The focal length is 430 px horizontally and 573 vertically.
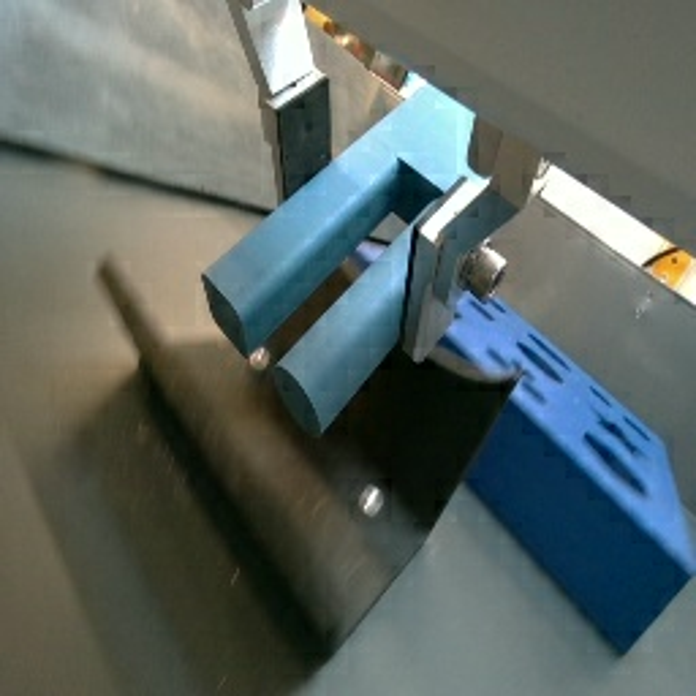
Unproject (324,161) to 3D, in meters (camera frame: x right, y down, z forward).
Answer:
(-0.005, -0.049, 0.148)

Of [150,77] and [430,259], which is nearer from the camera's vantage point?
[430,259]

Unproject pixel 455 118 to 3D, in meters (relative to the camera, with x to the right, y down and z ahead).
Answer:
(0.043, -0.064, 0.157)

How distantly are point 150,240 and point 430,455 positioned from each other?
0.638 ft

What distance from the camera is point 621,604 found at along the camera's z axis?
8.37 inches

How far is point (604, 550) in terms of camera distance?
8.48 inches

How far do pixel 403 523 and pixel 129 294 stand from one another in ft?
0.428

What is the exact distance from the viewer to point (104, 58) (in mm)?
296

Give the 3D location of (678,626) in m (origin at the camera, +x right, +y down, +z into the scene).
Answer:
(0.217, 0.134, 0.270)

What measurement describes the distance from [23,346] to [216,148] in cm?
25.1

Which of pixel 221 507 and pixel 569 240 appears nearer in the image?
pixel 221 507

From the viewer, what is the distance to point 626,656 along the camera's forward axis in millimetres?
217

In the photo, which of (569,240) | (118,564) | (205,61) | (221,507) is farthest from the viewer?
(569,240)

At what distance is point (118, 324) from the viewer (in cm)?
19.2

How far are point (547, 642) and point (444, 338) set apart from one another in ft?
0.421

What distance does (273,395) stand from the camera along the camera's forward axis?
0.660 ft

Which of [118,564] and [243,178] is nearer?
[118,564]

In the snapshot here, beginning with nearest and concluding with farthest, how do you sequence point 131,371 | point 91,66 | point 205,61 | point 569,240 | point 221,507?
point 221,507
point 131,371
point 91,66
point 205,61
point 569,240

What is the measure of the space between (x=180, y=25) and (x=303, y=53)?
0.290m

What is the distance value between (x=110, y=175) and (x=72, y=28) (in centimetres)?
7.2

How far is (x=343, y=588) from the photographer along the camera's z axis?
147 millimetres

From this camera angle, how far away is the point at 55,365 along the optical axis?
0.158 m

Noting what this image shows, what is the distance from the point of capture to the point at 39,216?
219 millimetres
